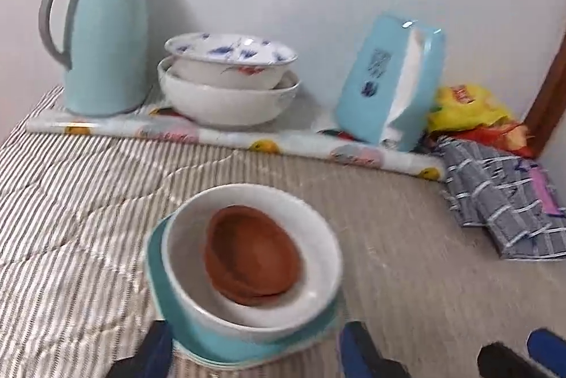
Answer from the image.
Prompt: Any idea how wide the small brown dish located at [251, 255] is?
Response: Around 0.071 m.

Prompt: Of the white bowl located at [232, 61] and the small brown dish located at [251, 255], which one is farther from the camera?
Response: The white bowl.

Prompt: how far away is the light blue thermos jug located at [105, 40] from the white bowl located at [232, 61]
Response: Around 0.173 m.

